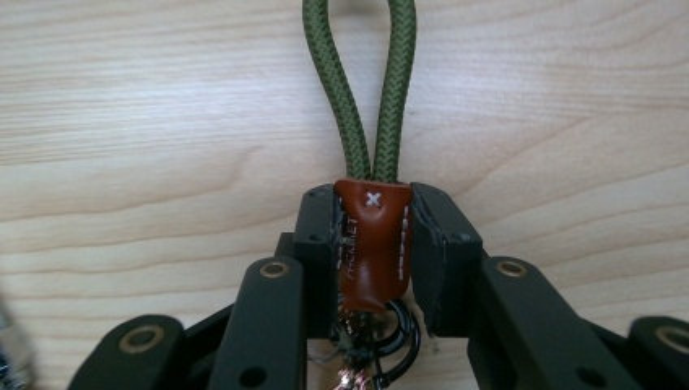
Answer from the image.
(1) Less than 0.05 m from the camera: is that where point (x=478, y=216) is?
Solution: No.
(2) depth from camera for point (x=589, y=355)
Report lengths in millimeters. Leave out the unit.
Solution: 50
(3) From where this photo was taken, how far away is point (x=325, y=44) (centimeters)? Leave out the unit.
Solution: 8.7
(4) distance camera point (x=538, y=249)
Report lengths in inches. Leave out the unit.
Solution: 4.7
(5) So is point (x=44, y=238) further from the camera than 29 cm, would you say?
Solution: No.
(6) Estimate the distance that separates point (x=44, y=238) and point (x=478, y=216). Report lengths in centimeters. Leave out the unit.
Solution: 15.2
